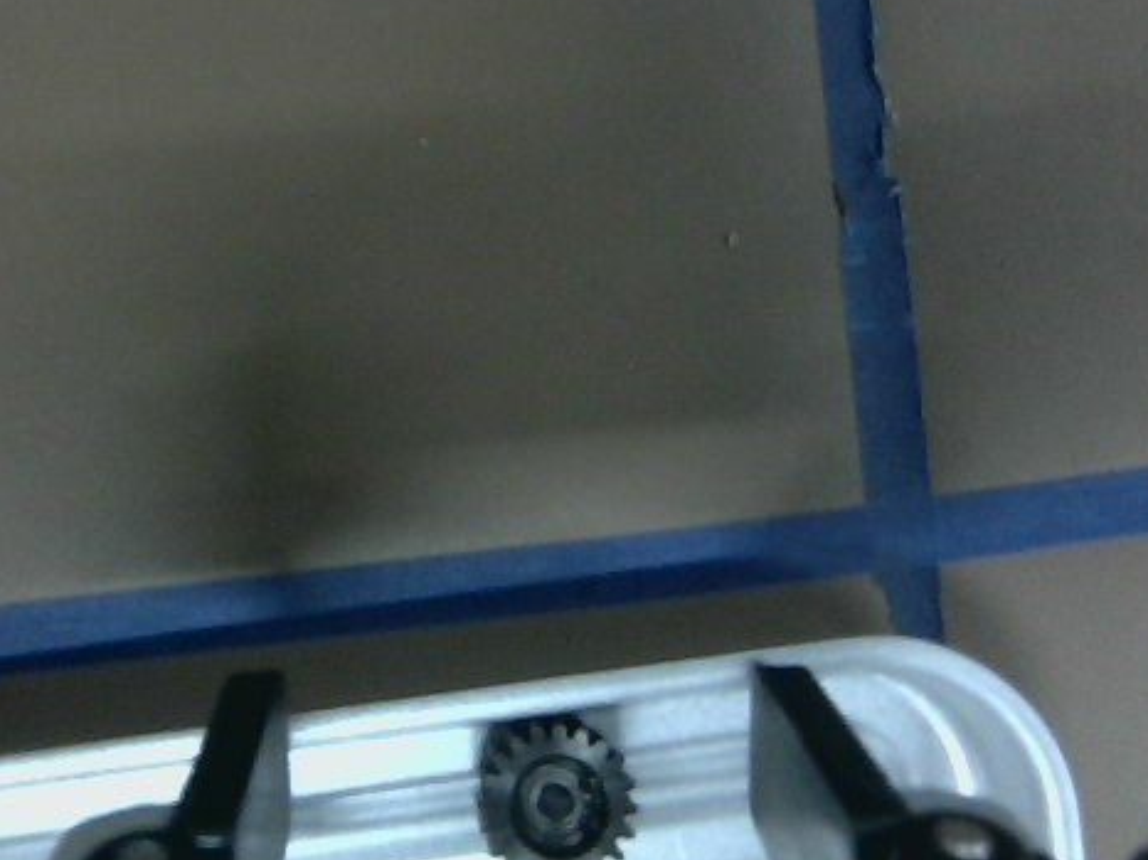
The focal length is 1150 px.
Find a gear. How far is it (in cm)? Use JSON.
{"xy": [557, 807], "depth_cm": 15.4}
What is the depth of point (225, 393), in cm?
16.4
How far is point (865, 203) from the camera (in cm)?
16.9
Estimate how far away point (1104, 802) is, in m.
0.169
